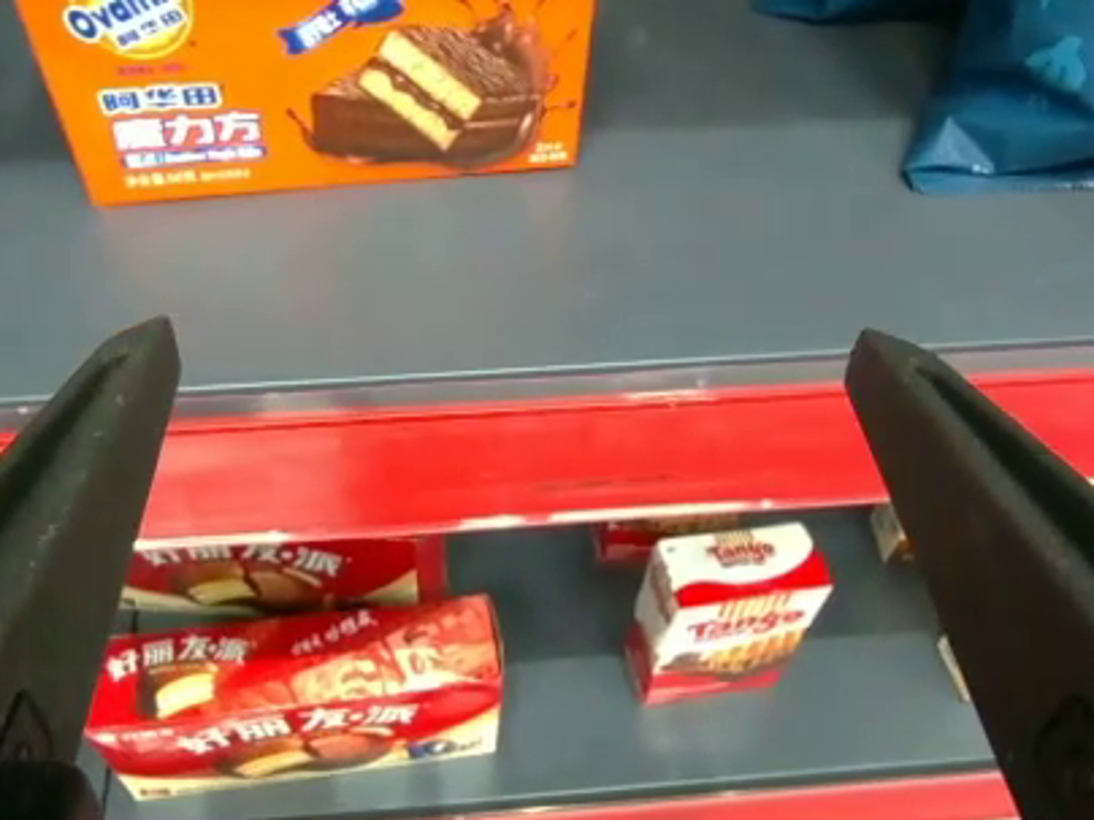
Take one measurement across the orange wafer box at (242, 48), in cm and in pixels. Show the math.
True span ≈ 17.4 cm
Edges: (36, 48), (586, 48)
Span in pixels = 586 - 36 = 550 px
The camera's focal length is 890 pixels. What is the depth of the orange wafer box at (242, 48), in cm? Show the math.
Depth = focal length · true span / span in pixels = 890 · 17.4 / 550 = 28.2 cm
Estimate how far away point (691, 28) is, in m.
0.418
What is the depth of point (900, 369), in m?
0.110
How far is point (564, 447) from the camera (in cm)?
26.4
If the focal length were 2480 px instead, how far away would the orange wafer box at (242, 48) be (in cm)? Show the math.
Depth = focal length · true span / span in pixels = 2480 · 17.4 / 550 = 78.5 cm
